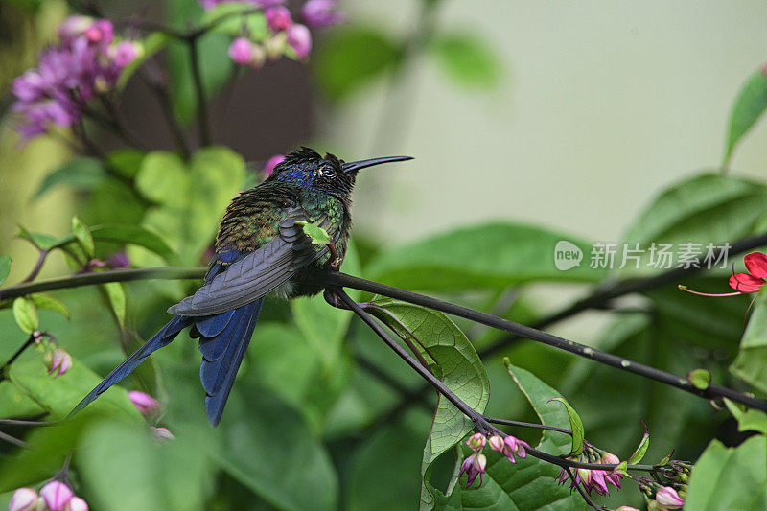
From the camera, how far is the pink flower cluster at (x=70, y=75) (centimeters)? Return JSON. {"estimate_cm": 40.4}
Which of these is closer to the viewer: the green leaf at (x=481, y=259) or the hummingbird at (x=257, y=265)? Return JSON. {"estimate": "hummingbird"}
